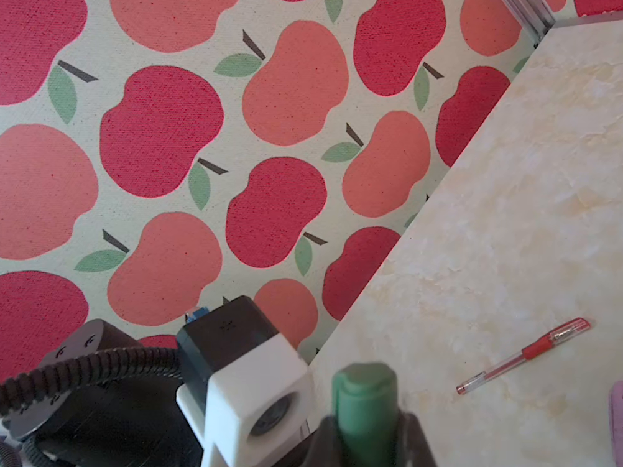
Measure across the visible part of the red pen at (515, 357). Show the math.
True size ≈ 15.0 cm
Edge pixels: (456, 390), (586, 320)
Size in the image = √((586 − 456)² + (390 − 320)²) = 148 px
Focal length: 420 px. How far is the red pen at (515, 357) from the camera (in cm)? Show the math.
Distance = focal length × true size ÷ size in the image = 420 × 15.0 ÷ 148 = 42.6 cm
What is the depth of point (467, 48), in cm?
73.8
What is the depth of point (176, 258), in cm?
65.4
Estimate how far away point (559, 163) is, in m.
0.521
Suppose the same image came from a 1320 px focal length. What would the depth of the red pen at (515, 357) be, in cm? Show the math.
Distance = focal length × true size ÷ size in the image = 1320 × 15.0 ÷ 148 = 133.8 cm
